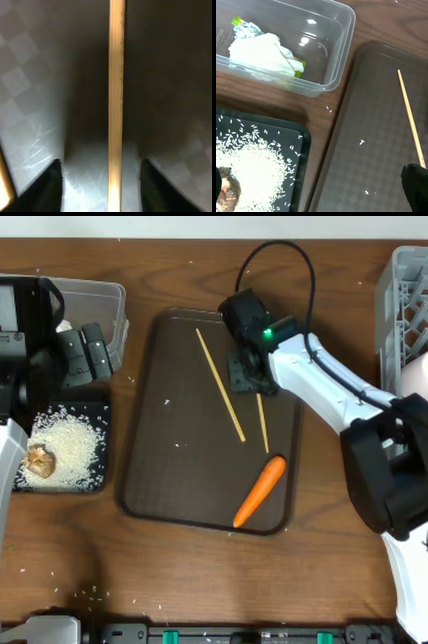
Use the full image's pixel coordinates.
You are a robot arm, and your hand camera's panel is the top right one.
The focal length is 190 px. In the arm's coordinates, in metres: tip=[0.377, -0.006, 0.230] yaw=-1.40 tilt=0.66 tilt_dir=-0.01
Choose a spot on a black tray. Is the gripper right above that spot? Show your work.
Black tray: pixel (301, 136)
Spot straight below the gripper: (291, 153)
Gap right in the image ≈ 0.016 m
Gap up in the image ≈ 0.029 m
Image right, in the arm's axes = (cos(yaw), sin(yaw)) = (cos(-1.40), sin(-1.40)) = (0.170, -0.985)
Image up, in the arm's axes = (-sin(yaw), cos(yaw)) = (0.985, 0.170)
Move = gap right * image right + gap up * image up = 0.016 * (0.170, -0.985) + 0.029 * (0.985, 0.170) = (0.031, -0.011) m
Target = tip + move = (0.377, -0.006) + (0.031, -0.011) = (0.408, -0.017) m
Length of the move = sqrt(0.031^2 + (-0.011)^2) = 0.033 m
Lined up (within 0.02 m)? 0.033 >= 0.02, so no
